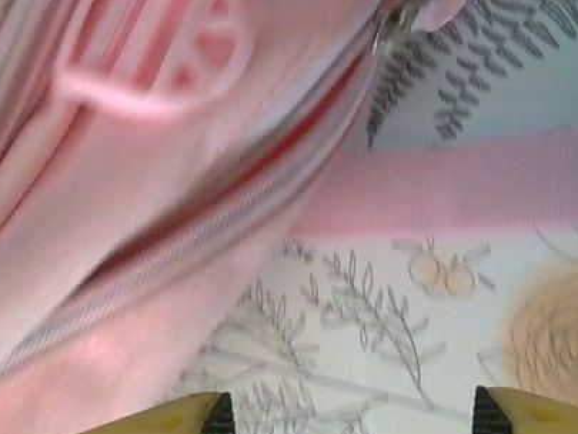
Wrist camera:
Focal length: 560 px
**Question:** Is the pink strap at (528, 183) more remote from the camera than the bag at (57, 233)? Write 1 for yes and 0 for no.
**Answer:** 1

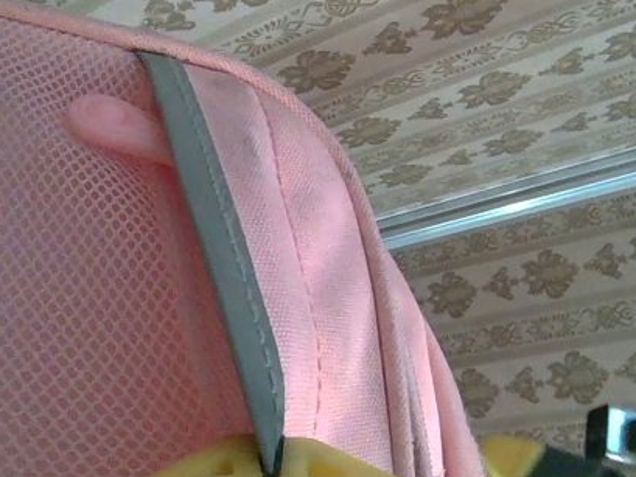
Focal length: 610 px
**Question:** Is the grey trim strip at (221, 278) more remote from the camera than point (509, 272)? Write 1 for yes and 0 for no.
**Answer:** 0

